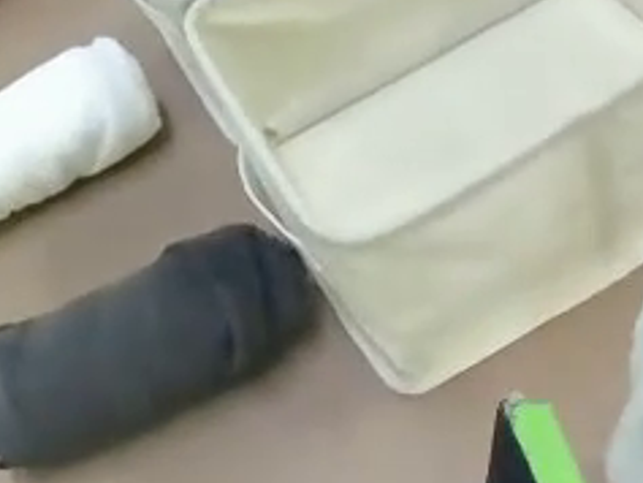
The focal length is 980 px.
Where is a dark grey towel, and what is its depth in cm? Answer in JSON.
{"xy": [88, 375], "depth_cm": 52.5}
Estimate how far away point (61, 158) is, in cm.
67.4
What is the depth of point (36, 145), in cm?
66.7
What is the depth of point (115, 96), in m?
0.670
